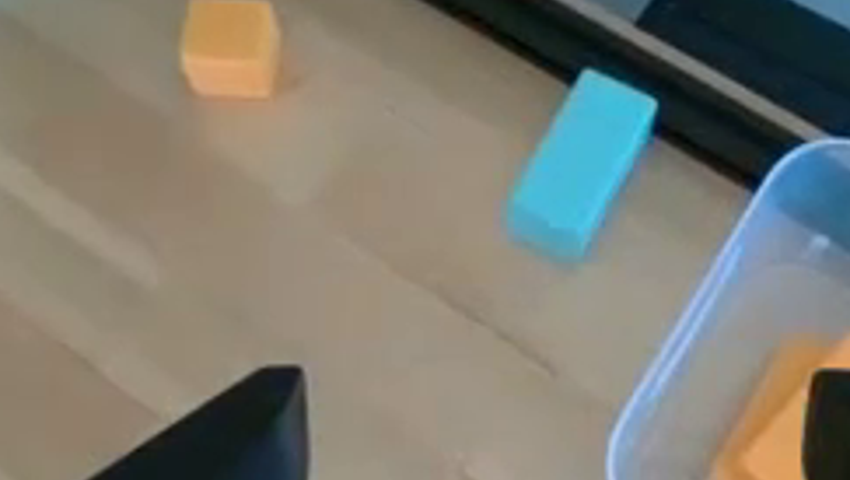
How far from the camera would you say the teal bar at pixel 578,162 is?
41.0 centimeters.

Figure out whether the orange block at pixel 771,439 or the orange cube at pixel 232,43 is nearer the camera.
The orange block.

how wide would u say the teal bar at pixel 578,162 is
3.3 centimeters.

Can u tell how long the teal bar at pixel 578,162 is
6.9 centimeters.

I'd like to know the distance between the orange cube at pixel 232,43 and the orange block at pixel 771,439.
24.5 centimeters.

